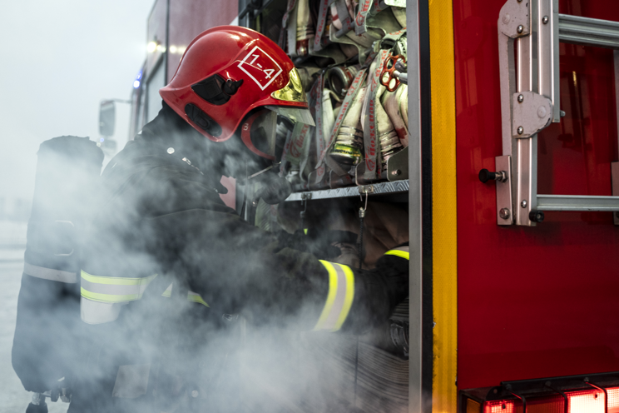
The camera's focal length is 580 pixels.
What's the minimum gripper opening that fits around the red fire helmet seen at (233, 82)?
28 centimeters.

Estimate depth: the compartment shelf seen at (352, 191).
139 centimeters.

